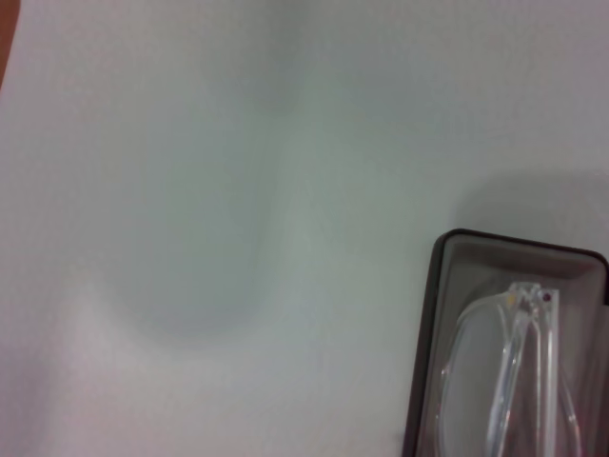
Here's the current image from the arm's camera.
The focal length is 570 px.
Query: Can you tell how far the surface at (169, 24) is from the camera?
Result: about 24.9 cm
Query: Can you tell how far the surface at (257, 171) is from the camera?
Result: about 24.5 cm
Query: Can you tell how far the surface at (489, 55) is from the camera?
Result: about 25.7 cm
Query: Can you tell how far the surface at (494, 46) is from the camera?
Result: about 25.8 cm
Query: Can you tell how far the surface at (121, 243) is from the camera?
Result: about 23.9 cm
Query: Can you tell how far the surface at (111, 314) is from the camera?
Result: about 23.5 cm
